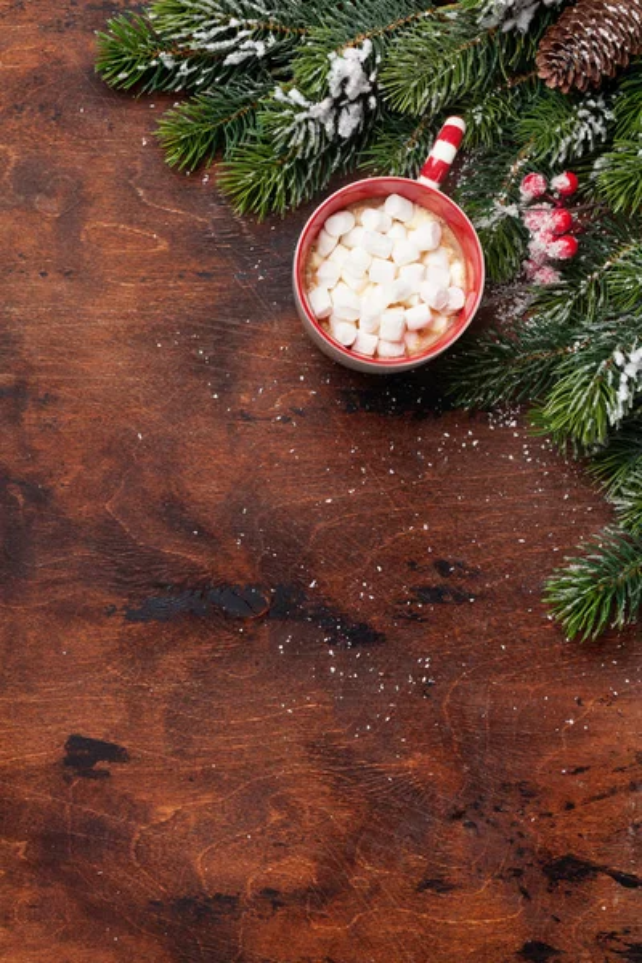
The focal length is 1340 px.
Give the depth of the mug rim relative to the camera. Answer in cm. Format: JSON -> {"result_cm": 60.8}
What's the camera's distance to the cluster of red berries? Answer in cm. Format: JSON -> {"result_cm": 60.5}
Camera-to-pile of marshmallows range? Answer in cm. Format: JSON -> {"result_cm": 60.9}
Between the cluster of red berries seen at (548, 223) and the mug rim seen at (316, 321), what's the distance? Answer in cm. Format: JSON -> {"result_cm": 11.3}
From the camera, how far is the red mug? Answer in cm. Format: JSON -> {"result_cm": 61.3}
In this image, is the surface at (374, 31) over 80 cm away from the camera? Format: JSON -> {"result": false}
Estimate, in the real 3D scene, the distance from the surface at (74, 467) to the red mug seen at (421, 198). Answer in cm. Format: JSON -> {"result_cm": 20.5}
